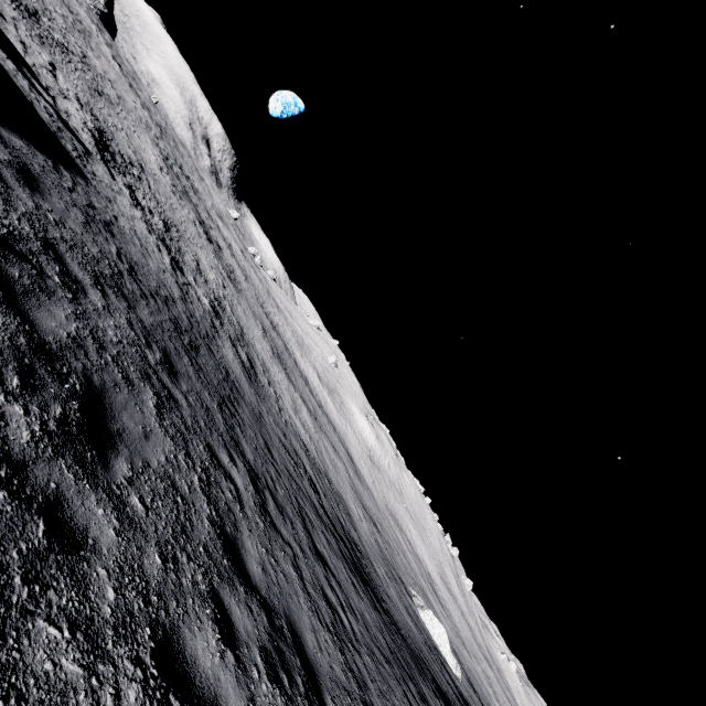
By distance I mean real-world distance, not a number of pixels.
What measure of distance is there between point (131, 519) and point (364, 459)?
65373mm

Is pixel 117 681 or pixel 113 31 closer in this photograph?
pixel 117 681

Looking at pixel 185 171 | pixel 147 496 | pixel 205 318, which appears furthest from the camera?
pixel 185 171

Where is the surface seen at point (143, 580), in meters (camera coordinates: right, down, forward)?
(-1.70, 1.85, 2.87)

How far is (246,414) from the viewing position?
12625 millimetres

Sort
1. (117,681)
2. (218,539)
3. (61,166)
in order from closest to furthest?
1. (117,681)
2. (218,539)
3. (61,166)

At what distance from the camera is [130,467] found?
3.71 metres

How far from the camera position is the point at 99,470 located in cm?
321

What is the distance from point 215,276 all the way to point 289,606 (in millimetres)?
28038

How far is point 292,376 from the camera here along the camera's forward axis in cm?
4109

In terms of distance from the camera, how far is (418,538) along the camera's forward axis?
6950 centimetres

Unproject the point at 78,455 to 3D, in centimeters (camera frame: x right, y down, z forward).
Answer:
(-239, 89, 307)

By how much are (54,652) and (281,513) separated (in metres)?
6.97

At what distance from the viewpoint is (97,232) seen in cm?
890

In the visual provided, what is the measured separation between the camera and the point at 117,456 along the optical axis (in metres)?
3.61

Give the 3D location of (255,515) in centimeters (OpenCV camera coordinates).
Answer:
(-181, 302, 655)

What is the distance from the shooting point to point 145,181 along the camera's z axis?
23.8 meters

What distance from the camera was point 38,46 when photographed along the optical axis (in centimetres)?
1745

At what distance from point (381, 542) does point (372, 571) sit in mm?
15630

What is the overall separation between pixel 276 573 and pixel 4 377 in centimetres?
471

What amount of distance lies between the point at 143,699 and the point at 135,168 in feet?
93.4

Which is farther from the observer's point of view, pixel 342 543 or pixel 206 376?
pixel 342 543

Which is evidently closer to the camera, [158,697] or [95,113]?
[158,697]
